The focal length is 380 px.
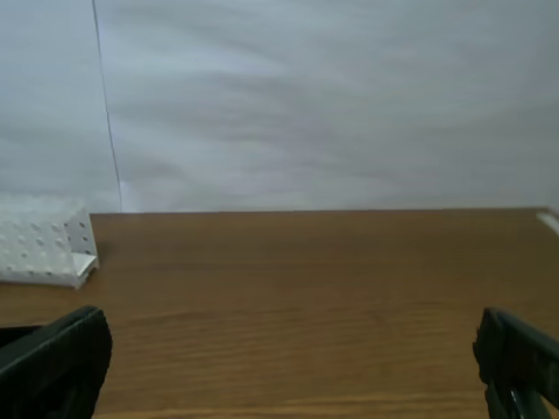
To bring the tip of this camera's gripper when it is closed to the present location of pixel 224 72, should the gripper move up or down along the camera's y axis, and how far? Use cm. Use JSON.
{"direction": "up", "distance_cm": 23.4}

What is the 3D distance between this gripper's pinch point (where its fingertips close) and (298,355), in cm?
29.1

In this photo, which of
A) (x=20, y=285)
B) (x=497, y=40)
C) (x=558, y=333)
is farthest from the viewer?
(x=497, y=40)

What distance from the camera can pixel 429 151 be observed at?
0.647 metres

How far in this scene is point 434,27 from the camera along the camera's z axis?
0.560 meters

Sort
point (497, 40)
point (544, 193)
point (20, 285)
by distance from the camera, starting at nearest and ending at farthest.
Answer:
point (20, 285)
point (497, 40)
point (544, 193)

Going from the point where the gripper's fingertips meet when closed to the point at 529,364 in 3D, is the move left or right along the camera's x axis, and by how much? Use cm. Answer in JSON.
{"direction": "right", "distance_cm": 4.8}

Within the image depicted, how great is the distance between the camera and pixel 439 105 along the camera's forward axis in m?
0.613

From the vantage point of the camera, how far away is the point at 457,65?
0.587 meters

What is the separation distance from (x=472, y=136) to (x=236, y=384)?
553 mm

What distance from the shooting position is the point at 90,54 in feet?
1.785

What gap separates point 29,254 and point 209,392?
28.7 centimetres

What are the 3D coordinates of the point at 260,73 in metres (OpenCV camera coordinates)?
(-0.028, -0.203, 0.572)

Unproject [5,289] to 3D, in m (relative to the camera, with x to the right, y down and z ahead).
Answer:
(-0.322, 0.094, 0.454)

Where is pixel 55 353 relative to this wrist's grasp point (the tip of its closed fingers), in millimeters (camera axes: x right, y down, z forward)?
(-50, -2, -20)

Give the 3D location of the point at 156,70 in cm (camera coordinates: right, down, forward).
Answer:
(-17.8, -20.2, 56.0)

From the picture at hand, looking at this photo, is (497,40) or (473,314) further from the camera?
(497,40)

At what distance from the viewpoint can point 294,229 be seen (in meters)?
0.609

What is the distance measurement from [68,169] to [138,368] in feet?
1.282

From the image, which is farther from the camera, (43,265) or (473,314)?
(43,265)

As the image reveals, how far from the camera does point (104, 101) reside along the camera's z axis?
0.572 m

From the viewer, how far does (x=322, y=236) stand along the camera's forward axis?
59.0 centimetres

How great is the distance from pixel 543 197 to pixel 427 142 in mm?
276

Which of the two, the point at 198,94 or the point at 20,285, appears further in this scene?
the point at 198,94

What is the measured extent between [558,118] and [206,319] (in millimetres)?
665

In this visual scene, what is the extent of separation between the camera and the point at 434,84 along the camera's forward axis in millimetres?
597

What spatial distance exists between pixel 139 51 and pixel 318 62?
0.848 feet
